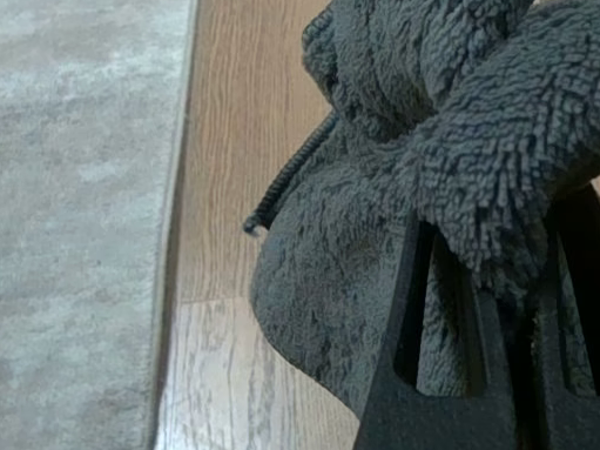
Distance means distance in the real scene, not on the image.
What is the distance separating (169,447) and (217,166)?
362 mm

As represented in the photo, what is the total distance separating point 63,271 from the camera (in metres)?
0.94

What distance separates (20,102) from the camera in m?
1.11

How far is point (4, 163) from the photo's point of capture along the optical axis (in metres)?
1.05

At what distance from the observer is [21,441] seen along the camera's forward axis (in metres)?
0.82

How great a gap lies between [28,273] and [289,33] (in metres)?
0.49

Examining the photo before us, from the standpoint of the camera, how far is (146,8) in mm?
1207

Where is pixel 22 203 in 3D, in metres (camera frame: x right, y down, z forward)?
(-0.338, -0.030, 1.005)

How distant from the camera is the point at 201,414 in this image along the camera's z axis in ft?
2.66

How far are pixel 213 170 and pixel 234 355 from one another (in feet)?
0.87

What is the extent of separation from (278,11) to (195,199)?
368mm

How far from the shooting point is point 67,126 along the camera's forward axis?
1076mm

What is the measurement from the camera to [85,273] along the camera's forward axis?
3.053ft

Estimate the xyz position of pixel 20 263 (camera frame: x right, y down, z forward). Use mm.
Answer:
(-321, 42, 951)

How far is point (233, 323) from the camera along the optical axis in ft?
2.84

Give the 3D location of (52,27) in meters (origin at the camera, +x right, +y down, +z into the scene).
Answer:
(-0.370, -0.302, 1.203)
